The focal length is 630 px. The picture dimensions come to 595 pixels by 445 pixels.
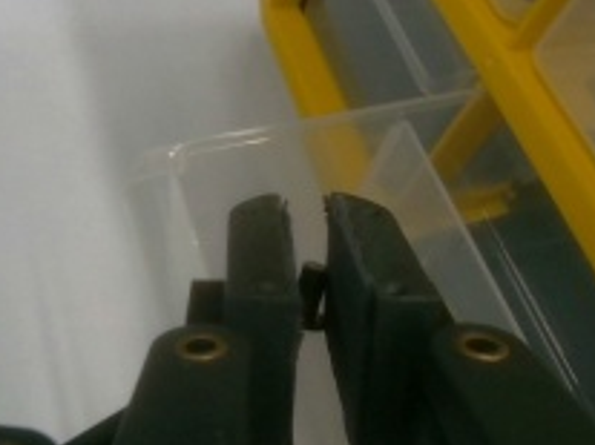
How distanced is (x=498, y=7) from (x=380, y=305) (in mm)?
130

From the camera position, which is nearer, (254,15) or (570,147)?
(570,147)

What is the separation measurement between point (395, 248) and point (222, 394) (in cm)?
3.8

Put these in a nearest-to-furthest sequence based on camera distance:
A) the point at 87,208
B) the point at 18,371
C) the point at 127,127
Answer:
the point at 18,371 < the point at 87,208 < the point at 127,127

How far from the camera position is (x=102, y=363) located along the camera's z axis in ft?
0.74

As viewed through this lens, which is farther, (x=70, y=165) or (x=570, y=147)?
(x=70, y=165)

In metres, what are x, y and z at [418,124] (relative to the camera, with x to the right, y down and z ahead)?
(0.035, -0.029, 0.186)

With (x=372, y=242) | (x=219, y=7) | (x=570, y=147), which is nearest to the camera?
(x=372, y=242)

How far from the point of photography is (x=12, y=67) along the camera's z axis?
0.28 metres

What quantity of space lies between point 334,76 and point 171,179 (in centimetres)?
15.5

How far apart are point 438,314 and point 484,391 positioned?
1.4cm

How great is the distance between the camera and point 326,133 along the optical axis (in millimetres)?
172

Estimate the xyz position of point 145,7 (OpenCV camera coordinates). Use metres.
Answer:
(-0.078, -0.110, 0.311)

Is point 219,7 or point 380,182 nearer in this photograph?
point 380,182

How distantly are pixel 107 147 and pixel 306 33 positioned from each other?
0.356ft

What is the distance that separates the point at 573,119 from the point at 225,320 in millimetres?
121

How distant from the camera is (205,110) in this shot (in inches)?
11.40

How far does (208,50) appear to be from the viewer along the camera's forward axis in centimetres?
30.8

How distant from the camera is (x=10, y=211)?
0.24 metres

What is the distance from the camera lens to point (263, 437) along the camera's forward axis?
0.267ft

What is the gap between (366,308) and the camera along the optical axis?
0.08m

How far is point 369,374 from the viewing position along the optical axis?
0.266ft

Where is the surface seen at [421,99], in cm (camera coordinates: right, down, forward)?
(3.4, -3.5, 17.8)
